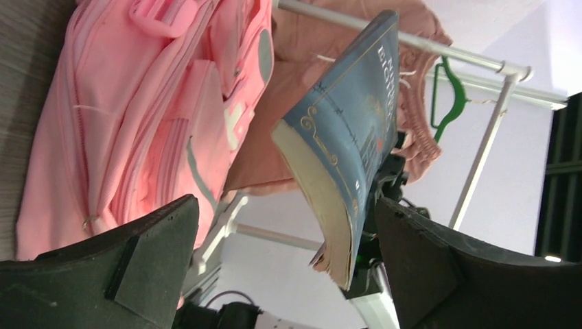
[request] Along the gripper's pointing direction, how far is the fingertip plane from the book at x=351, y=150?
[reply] Still 42 millimetres.
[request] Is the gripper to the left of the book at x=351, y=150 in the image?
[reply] yes
